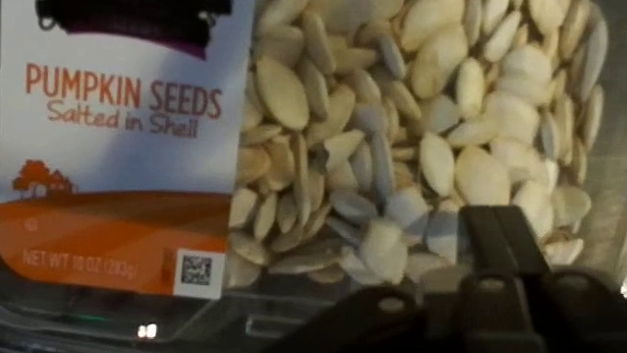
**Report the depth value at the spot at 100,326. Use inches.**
9.7 in or so.

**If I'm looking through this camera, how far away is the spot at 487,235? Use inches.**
5.9 in.

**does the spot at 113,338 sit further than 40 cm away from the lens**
No

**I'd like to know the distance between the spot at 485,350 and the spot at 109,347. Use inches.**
Looks like 7.0 in.

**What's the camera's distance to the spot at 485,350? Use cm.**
Looks like 10.0 cm.

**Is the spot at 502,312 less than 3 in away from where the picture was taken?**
No

